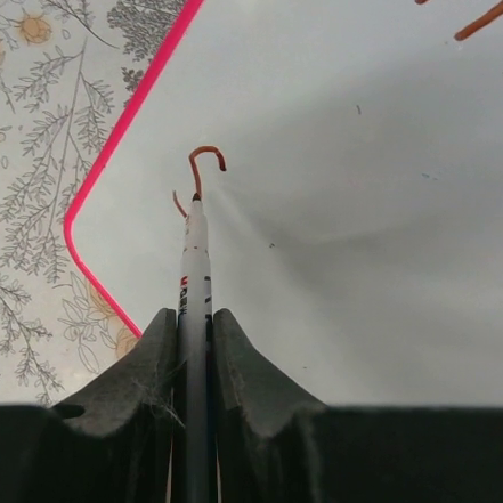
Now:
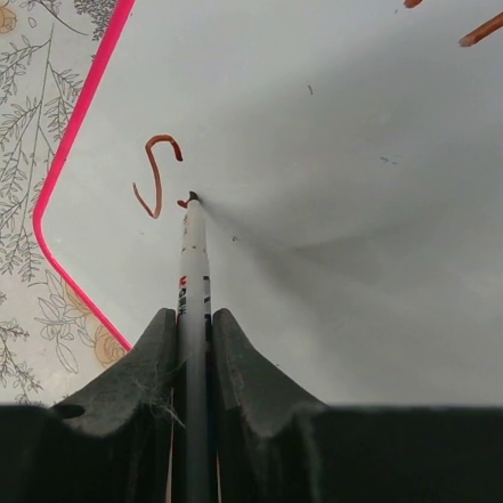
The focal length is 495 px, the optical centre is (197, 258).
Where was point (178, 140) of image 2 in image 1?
[223, 152]
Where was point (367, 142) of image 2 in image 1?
[410, 159]
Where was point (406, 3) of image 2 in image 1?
[456, 37]
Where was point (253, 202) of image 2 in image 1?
[294, 212]
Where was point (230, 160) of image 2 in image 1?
[275, 171]
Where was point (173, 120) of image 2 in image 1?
[220, 132]
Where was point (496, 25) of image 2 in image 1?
out of view
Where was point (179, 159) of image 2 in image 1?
[223, 169]
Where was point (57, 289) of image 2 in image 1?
[82, 291]
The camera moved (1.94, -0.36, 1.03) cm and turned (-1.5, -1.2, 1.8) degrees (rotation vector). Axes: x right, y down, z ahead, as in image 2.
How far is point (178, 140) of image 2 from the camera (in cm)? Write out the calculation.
Same point in image 1: (223, 152)
Lens distortion: small
Corrected for the turn = (223, 152) rotated by (1.5, 1.2, -1.8) degrees = (230, 137)
Parallax in x = 230 - 178 = 52 px
Pixels from centre = 230 - 197 = 33 px
Depth = (focal length * move right - pixels from centre * move ahead) / parallax = (495 * 1.94 - 33 * 1.03) / 52 = (960.3 - 33.99) / 52 = 926.31 / 52 = 17.8 cm
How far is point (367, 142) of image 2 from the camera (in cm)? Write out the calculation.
Same point in image 1: (410, 159)
Lens distortion: small
Corrected for the turn = (410, 159) rotated by (1.5, 1.2, -1.8) degrees = (420, 138)
Parallax in x = 420 - 367 = 53 px
Pixels from centre = 420 - 197 = 223 px
Depth = (focal length * move right - pixels from centre * move ahead) / parallax = (495 * 1.94 - 223 * 1.03) / 53 = (960.3 - 229.69) / 53 = 730.61 / 53 = 13.8 cm
